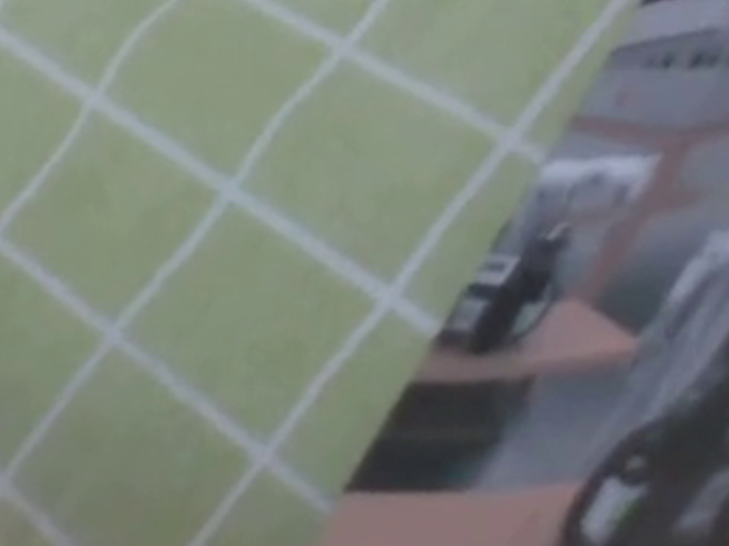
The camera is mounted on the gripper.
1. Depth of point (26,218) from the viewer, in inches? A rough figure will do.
approx. 15in
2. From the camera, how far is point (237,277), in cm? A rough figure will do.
approx. 35cm
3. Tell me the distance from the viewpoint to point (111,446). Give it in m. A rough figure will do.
approx. 0.35m
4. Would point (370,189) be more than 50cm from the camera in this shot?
nope
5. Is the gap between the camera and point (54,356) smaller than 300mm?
nope
